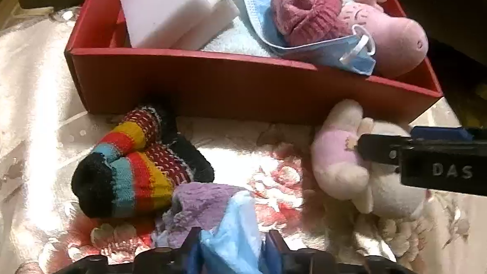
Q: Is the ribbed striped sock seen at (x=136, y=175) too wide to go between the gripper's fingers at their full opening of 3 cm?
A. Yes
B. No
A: A.
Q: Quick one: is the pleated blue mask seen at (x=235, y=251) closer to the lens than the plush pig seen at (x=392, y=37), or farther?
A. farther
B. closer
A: B.
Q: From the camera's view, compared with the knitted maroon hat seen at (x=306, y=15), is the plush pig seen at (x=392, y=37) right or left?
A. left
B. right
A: B.
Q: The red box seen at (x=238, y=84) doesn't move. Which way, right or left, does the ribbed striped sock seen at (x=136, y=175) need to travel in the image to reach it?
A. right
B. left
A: A.
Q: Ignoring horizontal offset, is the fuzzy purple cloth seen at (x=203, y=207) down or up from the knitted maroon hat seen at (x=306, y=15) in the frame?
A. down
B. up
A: A.
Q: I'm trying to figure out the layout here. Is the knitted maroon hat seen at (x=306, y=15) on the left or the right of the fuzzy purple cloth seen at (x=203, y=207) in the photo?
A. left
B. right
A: B.
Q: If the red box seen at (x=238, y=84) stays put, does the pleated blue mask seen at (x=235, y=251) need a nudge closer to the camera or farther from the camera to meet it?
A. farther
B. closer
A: A.
